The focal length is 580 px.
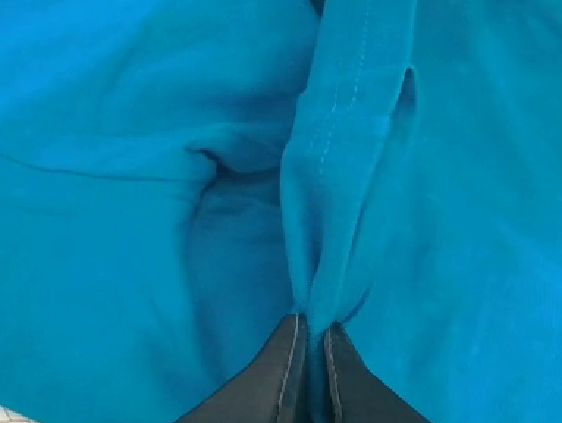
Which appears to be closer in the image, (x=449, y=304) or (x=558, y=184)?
(x=449, y=304)

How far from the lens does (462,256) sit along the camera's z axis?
20.0 cm

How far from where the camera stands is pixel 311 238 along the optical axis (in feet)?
0.494

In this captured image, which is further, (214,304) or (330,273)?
(214,304)

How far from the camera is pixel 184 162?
186mm

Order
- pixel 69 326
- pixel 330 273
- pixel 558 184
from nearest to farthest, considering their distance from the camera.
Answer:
1. pixel 330 273
2. pixel 69 326
3. pixel 558 184

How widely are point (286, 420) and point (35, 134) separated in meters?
0.136

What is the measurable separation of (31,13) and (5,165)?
0.057 meters

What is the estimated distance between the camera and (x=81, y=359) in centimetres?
17.2

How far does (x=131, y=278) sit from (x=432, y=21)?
0.142 meters

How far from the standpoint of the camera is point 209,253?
18.9cm

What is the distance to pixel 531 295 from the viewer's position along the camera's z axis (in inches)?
7.98

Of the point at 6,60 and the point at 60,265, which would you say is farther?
the point at 6,60

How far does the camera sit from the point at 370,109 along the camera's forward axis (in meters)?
0.162

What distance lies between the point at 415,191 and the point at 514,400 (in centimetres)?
8.1

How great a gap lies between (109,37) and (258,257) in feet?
0.295

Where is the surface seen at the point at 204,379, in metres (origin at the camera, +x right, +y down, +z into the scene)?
(-0.024, 0.053, 0.178)

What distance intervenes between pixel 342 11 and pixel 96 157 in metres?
0.087

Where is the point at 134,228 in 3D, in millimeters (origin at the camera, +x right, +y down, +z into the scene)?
(-45, 6, 181)

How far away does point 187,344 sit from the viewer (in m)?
0.179

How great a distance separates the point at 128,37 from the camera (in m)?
0.202

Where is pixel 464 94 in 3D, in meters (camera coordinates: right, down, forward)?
(0.068, -0.043, 0.214)

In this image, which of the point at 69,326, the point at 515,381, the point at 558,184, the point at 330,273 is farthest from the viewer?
the point at 558,184
